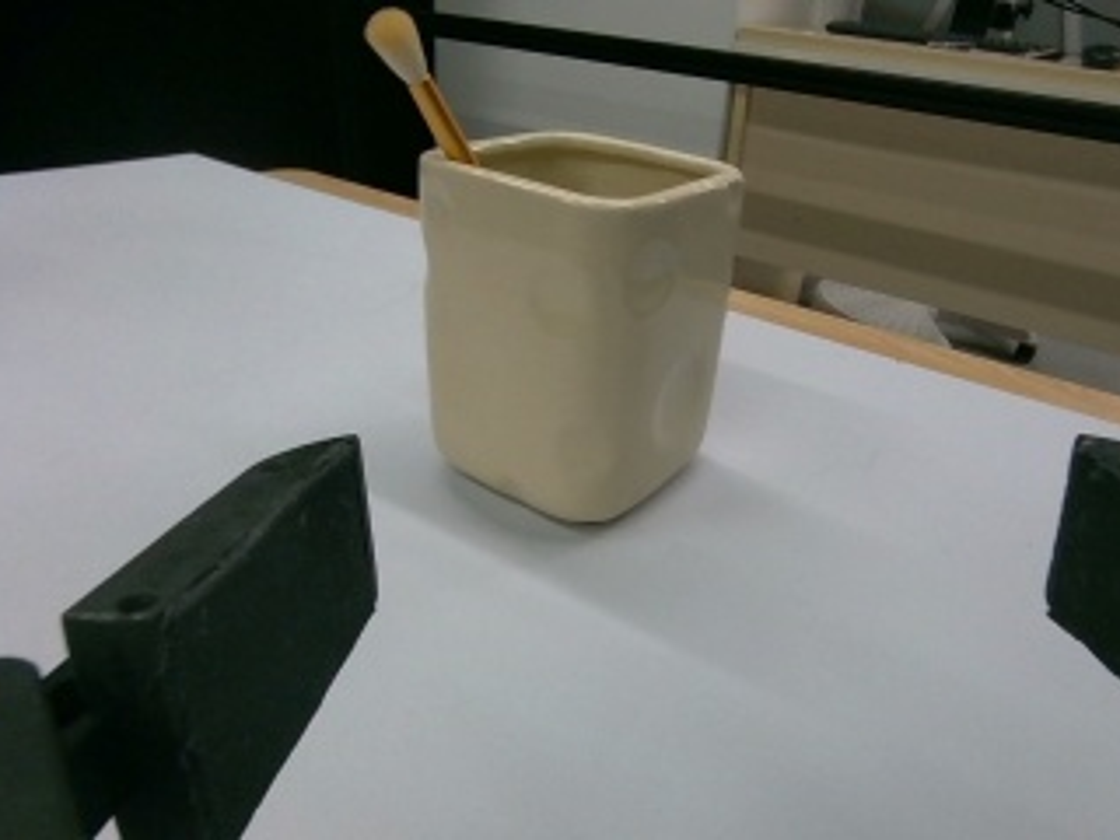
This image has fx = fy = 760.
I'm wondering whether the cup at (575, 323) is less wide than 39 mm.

no

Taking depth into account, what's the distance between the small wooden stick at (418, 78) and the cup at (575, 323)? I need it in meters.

Best guess: 0.076 m.

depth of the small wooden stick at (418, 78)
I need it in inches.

Looks like 7.8 in.

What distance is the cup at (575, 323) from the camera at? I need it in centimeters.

It's 20.5 cm away.

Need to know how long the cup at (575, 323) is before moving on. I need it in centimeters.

I'd say 13.4 cm.

